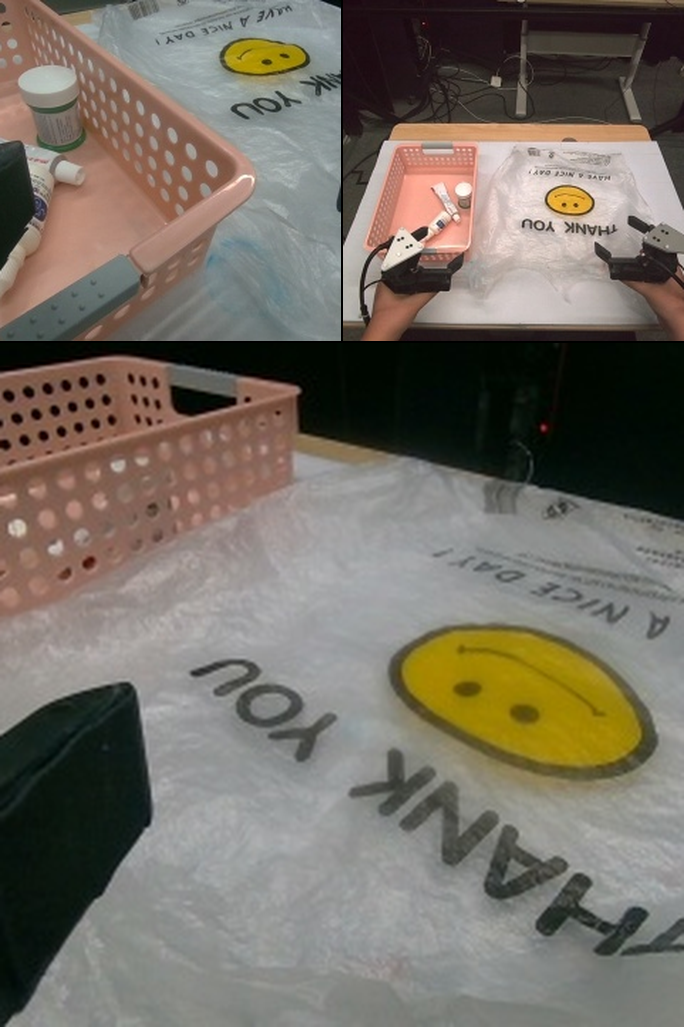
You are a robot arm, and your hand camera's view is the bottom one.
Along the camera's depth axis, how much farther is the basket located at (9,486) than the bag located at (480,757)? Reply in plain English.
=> by 0.069 m
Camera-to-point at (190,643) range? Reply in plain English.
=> Looks like 0.312 m.
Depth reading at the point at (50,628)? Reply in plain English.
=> That's 0.328 m.
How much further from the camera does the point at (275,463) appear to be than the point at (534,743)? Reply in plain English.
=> 0.190 m more distance.
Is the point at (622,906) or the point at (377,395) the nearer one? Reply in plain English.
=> That's the point at (622,906).
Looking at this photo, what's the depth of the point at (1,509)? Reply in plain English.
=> Depth: 0.300 m.
